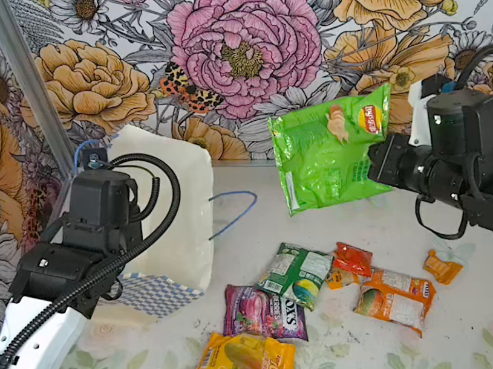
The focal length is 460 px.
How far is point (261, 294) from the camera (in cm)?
94.8
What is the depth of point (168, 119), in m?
1.153
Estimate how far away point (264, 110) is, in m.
1.128
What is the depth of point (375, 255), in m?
1.053
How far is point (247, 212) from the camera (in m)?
0.723
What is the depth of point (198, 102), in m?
1.117
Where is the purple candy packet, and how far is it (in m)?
(248, 311), 0.924 m
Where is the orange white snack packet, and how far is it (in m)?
(392, 296), 0.940 m
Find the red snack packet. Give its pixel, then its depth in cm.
(348, 258), 100.6 cm
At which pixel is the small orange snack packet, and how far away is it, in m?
(445, 272), 1.012 m
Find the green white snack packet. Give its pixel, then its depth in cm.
(294, 272), 97.4 cm
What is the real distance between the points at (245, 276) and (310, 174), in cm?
36.2
